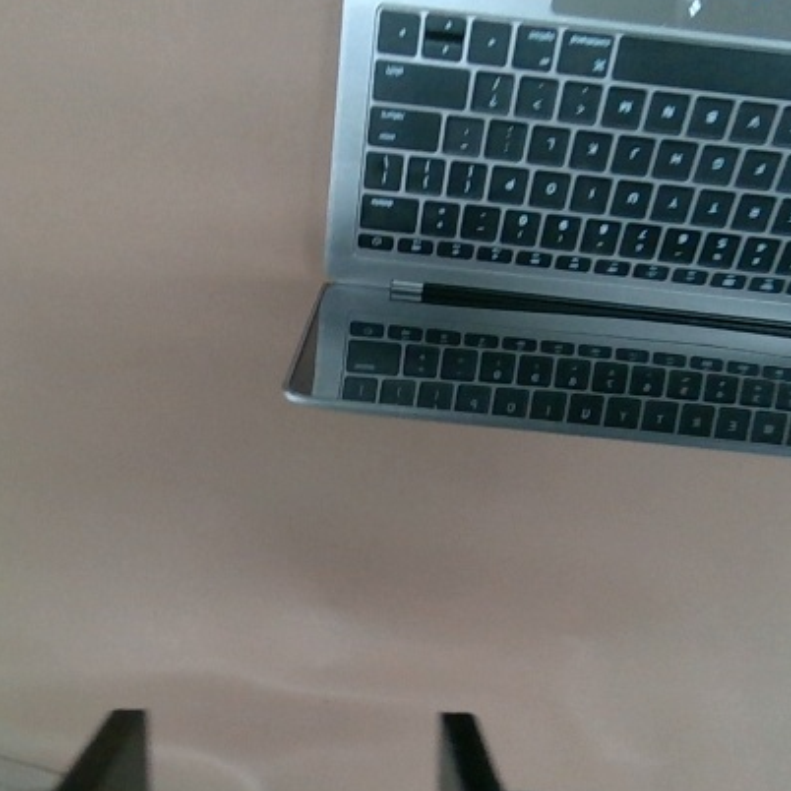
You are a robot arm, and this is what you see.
Work out how far left or right the laptop @ [642, 209] is from the claw. Report lengths in inches.
Answer:
right by 5.8 inches
Operator here: in the gripper camera, should I jog up or down to aim at the laptop @ [642, 209]?
Answer:
up
What forward advance puts the fingertips level with the laptop @ [642, 209] in inches?
Answer:
7.8 inches
